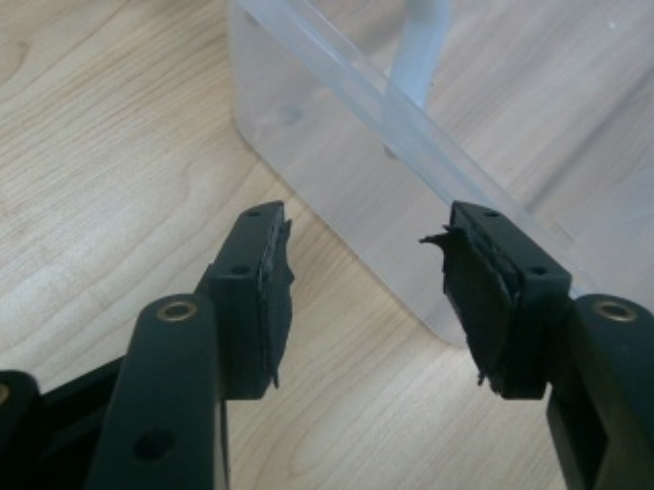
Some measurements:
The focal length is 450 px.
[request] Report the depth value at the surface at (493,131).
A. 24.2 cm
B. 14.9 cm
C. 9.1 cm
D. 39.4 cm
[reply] A
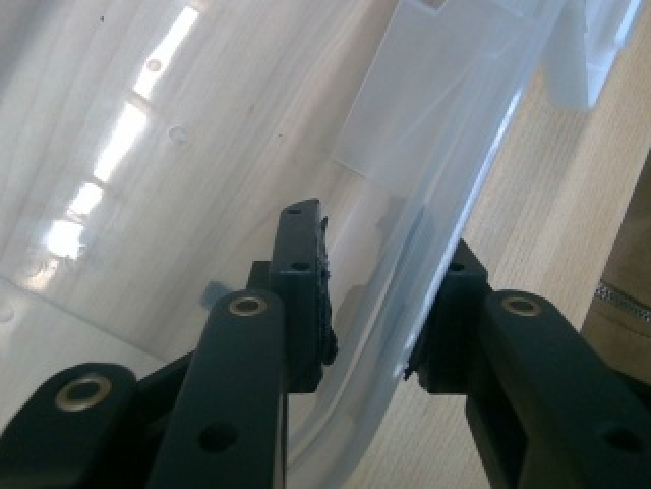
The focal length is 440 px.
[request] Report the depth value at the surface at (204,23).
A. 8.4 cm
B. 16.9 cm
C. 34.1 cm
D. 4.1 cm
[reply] B
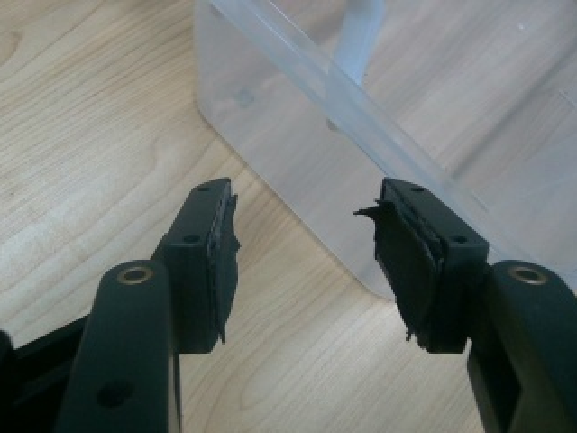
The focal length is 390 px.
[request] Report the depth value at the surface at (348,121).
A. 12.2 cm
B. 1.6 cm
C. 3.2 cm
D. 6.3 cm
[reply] A
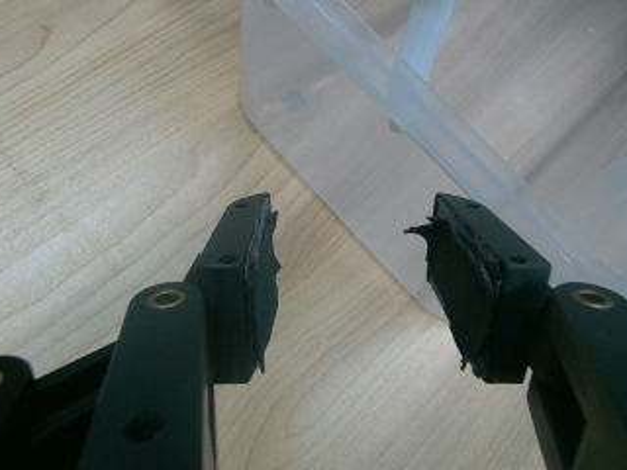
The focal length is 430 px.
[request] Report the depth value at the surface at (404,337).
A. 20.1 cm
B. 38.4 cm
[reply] A
